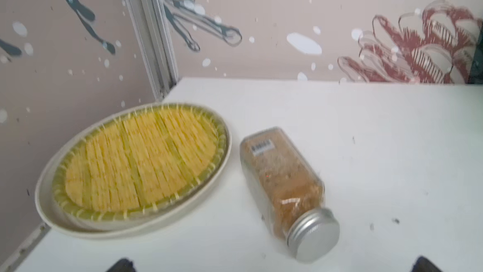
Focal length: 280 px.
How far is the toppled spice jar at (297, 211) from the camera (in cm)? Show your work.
True size ~ 11.6 cm
Edges: (261, 132), (319, 257)
Size in pixels = sqrt((319 - 261)**2 + (257 - 132)**2) = 138 px
Distance from the camera = focal length * true size / size in pixels = 280 * 11.6 / 138 = 23.5 cm
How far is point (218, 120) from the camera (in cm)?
35.1
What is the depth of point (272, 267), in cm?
22.6
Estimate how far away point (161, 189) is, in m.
0.275
